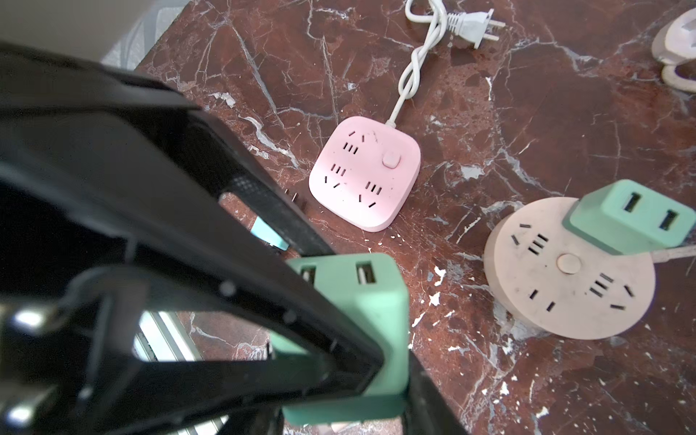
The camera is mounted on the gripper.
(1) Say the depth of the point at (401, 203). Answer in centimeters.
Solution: 23.8 cm
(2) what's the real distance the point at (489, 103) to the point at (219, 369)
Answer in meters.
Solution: 0.311 m
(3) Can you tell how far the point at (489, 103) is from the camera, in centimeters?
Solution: 25.8 cm
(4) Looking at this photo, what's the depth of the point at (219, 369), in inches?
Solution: 2.4 in
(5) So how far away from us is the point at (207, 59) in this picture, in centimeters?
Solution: 39.0 cm
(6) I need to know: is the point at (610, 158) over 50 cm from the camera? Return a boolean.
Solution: false
